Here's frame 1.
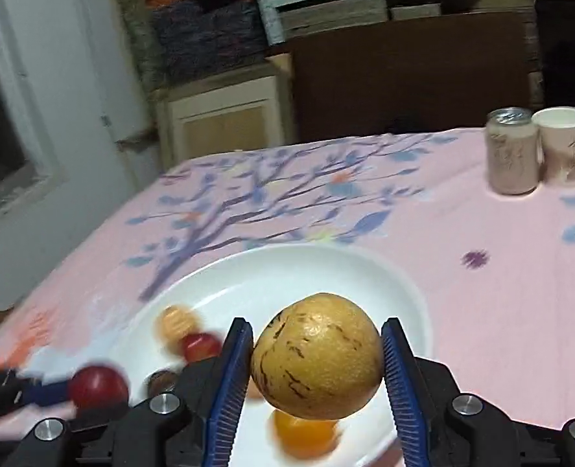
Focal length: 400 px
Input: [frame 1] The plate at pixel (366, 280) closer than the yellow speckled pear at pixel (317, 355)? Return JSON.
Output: {"result": false}
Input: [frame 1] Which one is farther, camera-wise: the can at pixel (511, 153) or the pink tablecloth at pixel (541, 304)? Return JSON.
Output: {"result": "can"}
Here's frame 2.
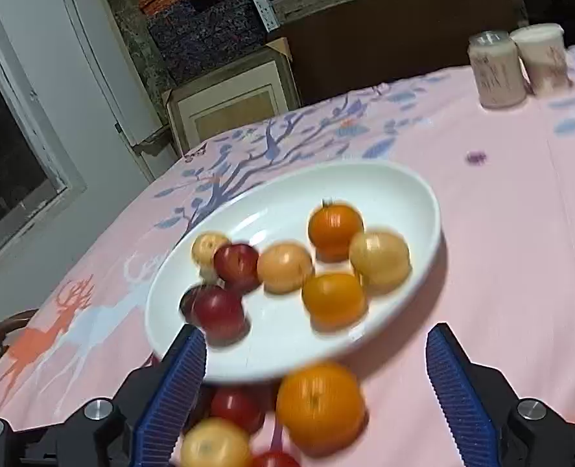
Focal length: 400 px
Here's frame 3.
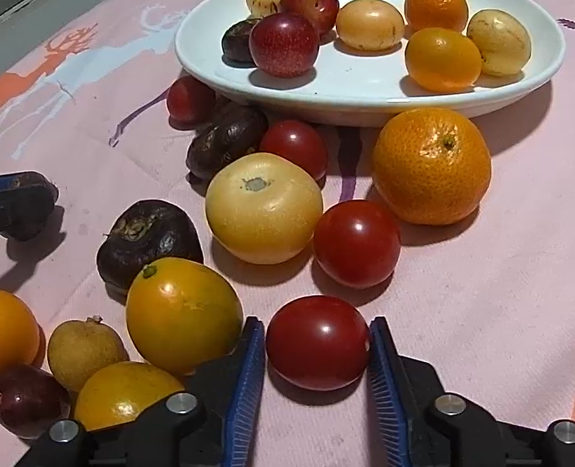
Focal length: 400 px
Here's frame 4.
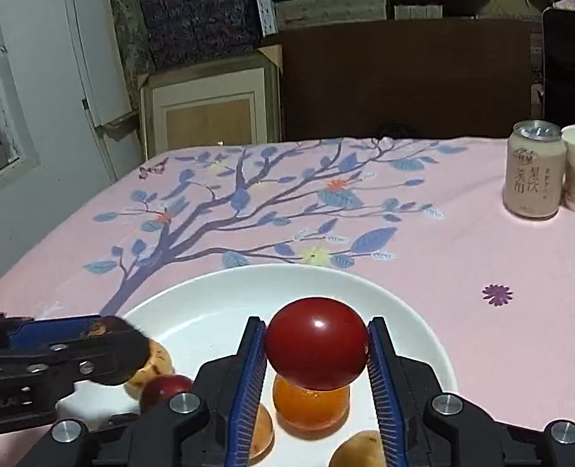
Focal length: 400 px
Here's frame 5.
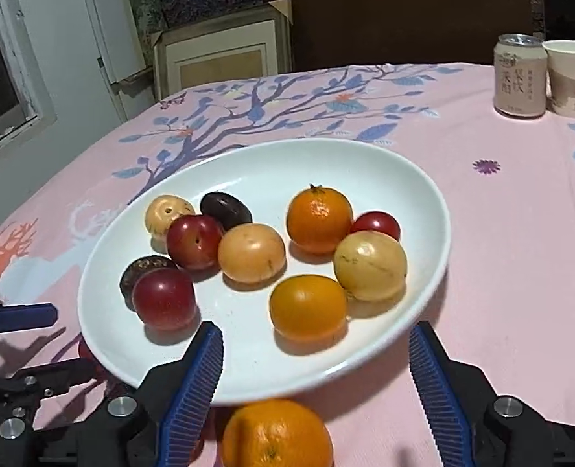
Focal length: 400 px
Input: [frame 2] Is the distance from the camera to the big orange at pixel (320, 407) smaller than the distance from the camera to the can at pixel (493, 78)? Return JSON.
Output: {"result": true}
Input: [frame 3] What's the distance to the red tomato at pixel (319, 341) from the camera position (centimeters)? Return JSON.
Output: {"result_cm": 10.6}
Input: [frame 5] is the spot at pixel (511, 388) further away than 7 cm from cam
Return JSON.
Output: {"result": true}
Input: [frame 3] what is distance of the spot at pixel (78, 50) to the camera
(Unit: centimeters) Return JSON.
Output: {"result_cm": 33.9}
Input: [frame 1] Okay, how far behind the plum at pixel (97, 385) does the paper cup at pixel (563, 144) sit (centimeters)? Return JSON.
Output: {"result_cm": 16.7}
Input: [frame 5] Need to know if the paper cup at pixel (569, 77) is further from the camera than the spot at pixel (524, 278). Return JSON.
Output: {"result": true}
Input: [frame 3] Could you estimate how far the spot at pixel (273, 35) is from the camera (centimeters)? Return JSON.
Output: {"result_cm": 19.6}
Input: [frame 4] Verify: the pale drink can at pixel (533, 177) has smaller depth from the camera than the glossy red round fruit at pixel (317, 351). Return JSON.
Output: {"result": false}
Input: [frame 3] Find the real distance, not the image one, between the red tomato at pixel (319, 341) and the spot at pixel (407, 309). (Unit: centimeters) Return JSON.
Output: {"result_cm": 4.2}
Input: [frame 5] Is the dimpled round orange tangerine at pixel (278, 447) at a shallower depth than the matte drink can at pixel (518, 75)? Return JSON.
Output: {"result": true}
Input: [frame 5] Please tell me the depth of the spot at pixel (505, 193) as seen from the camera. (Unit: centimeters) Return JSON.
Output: {"result_cm": 28.8}
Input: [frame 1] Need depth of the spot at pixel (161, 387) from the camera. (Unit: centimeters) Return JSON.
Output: {"result_cm": 27.2}
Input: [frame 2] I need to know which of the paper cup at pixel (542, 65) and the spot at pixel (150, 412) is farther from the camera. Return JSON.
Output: {"result": "paper cup at pixel (542, 65)"}
